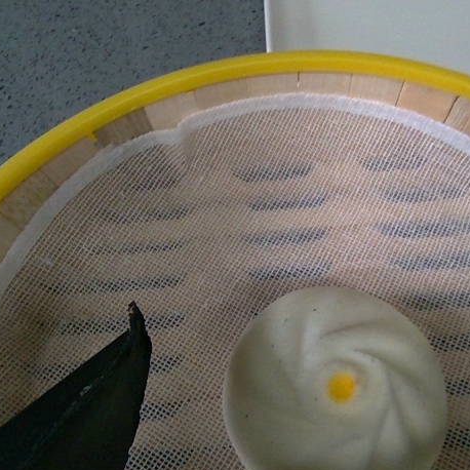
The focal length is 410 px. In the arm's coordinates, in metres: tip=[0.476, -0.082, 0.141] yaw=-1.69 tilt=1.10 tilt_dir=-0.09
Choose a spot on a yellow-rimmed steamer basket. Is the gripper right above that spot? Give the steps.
Yellow-rimmed steamer basket: pixel (228, 185)
Where the gripper would land: (314, 338)
Error right in the picture ≈ -0.029 m
Error up in the picture ≈ 0.063 m
Picture right, in the arm's axes = (cos(yaw), sin(yaw)) = (cos(-1.69), sin(-1.69)) = (-0.119, -0.993)
Picture up, in the arm's axes = (-sin(yaw), cos(yaw)) = (0.993, -0.119)
Move = error right × picture right + error up × picture up = -0.029 × (-0.119, -0.993) + 0.063 × (0.993, -0.119) = (0.066, 0.021) m
New position = tip + move = (0.476, -0.082) + (0.066, 0.021) = (0.542, -0.061) m
Distance to move = √(0.066² + 0.021²) = 0.069 m
Lined up (within 0.02 m)? 0.069 ≥ 0.02, so no
